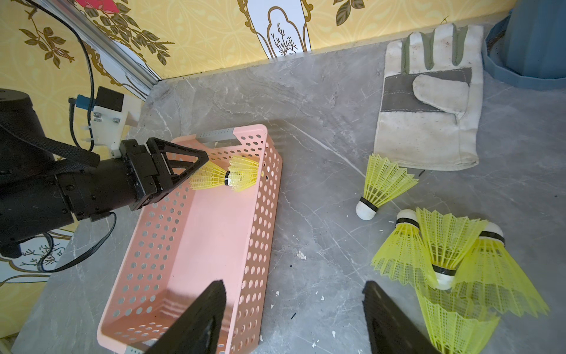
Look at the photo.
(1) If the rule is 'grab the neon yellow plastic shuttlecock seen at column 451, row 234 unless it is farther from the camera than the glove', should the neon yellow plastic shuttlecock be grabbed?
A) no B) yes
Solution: B) yes
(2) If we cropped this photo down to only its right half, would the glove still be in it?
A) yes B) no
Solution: A) yes
